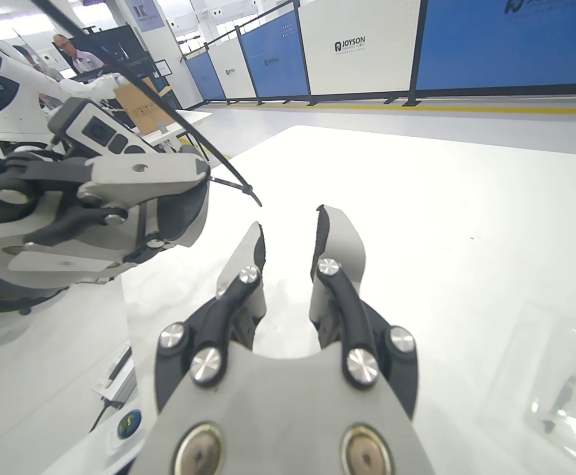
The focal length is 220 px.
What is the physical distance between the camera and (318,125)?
2.274 meters

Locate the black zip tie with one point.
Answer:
(244, 187)

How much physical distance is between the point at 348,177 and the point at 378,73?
8.027ft

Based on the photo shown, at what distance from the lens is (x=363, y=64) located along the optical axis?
2171 mm

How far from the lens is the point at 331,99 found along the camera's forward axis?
2.686 m

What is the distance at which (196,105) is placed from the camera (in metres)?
4.618

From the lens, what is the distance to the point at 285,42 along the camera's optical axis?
2.640 metres

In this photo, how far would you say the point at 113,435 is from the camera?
0.448 metres

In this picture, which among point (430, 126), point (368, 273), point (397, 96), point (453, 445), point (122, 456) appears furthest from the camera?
point (397, 96)

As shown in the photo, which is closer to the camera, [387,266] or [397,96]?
[387,266]

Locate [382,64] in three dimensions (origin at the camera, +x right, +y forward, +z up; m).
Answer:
(0.920, 2.043, 1.638)

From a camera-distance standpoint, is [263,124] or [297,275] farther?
[263,124]

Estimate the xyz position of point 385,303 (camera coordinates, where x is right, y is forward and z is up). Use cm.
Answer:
(9.6, 20.5, -7.7)

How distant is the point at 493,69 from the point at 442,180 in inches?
82.97

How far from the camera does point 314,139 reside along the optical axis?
1.756 ft

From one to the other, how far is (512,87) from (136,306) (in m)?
2.538

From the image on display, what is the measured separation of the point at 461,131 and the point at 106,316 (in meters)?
2.684

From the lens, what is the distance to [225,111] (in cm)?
373.6
